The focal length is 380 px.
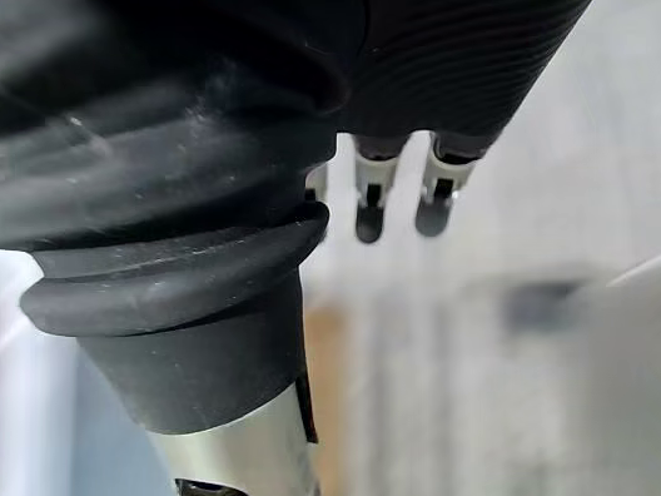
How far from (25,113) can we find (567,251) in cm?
59.0

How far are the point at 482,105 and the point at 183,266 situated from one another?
7.3 cm

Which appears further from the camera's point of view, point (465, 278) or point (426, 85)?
point (465, 278)

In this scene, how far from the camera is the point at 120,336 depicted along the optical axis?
0.062 metres

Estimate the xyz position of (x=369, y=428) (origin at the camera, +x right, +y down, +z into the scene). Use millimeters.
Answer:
(66, 299, 603)

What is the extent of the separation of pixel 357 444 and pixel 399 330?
0.206 meters

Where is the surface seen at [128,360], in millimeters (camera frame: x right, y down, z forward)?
(-37, 20, 66)

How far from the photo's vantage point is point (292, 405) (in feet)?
0.294

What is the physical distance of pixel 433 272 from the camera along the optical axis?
1.946 ft

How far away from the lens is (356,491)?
0.597 metres

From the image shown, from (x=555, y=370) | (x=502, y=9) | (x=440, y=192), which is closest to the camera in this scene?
(x=502, y=9)

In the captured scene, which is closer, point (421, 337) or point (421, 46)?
point (421, 46)

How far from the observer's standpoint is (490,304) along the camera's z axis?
55.1 centimetres

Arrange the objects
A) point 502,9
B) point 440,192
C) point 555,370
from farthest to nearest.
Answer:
point 555,370
point 440,192
point 502,9

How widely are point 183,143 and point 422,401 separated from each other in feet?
1.964

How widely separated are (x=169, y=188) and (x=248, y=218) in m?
0.014

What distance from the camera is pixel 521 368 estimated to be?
52.1cm

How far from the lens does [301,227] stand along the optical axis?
0.073 metres

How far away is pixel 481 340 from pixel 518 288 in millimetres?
89

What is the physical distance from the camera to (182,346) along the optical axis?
0.066 m

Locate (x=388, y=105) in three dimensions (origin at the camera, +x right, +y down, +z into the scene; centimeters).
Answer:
(1.3, -3.1, 8.8)

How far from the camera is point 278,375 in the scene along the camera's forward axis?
7.9cm

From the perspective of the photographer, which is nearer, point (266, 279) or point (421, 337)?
point (266, 279)
